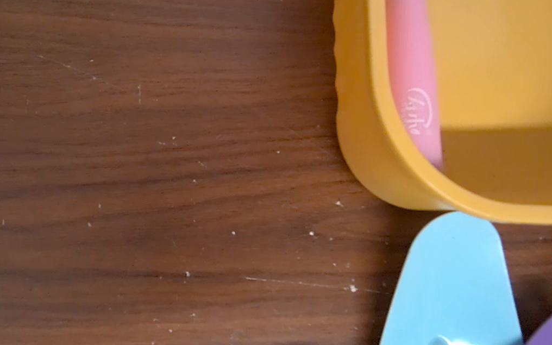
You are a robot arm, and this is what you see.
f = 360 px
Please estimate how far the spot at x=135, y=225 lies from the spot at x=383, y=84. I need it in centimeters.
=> 12.2
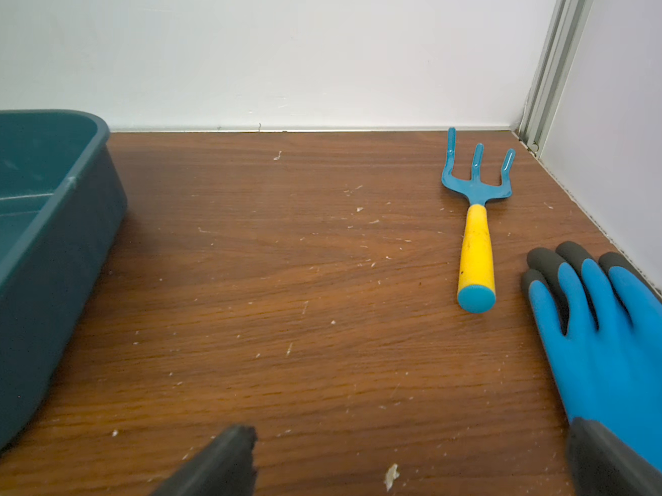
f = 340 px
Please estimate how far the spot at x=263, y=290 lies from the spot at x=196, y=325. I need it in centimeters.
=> 4.5
